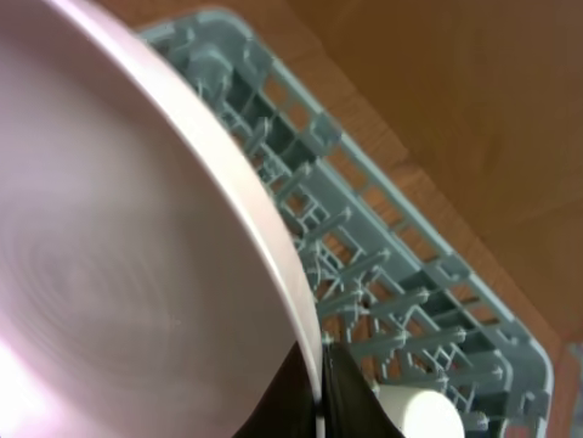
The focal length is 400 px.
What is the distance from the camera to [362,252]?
16.94 inches

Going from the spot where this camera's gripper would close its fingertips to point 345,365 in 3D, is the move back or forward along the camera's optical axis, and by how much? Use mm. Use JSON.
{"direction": "back", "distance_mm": 17}

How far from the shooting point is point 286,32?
58.5 centimetres

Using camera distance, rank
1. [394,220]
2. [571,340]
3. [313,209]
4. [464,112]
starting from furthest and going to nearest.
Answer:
1. [571,340]
2. [464,112]
3. [313,209]
4. [394,220]

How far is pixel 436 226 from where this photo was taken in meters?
0.551

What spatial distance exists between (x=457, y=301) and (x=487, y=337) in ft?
0.162

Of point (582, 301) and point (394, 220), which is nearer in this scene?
point (394, 220)

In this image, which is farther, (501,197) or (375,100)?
(375,100)

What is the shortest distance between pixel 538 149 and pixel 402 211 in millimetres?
223

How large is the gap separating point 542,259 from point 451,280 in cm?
23.0

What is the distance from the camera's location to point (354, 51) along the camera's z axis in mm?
565

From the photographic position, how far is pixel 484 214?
1.808 ft

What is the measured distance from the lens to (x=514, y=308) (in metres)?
0.550

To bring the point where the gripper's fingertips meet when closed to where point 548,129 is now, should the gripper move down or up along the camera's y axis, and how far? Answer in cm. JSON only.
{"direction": "up", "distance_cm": 13.9}

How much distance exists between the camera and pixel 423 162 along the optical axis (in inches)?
22.72

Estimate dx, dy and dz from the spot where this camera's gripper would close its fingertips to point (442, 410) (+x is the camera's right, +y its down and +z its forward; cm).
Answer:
(10.0, 10.0, 17.4)

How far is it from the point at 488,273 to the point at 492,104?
0.798ft

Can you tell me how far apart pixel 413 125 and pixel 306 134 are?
0.235 meters

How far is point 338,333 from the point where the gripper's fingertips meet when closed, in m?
0.313

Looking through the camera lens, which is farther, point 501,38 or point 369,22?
point 369,22

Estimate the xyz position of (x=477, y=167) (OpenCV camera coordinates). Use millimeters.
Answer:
(256, -71, 522)

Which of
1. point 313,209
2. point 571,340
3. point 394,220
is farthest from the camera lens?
point 571,340

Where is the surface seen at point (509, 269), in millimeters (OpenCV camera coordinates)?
(326, 75, 566)

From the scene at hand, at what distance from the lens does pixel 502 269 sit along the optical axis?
1.884 ft

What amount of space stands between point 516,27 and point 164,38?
1.204ft

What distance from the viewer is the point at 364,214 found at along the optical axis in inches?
15.79

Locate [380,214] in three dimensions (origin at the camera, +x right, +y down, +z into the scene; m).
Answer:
(0.091, -0.004, 0.394)
